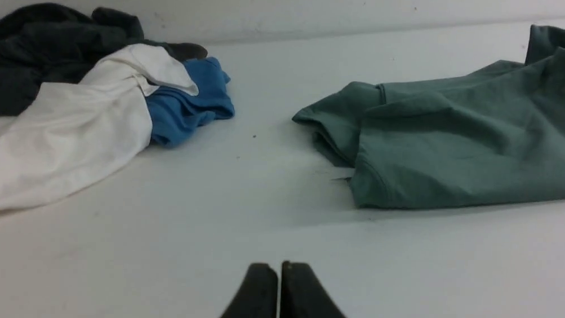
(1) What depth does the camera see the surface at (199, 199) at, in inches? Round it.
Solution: 17 in
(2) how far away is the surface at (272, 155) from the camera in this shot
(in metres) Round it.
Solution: 0.50 m
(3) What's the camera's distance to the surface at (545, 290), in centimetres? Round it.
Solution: 35 cm
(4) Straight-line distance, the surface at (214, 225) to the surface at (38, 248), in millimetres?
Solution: 133 mm
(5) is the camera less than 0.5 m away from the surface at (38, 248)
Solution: yes
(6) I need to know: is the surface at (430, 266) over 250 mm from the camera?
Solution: yes
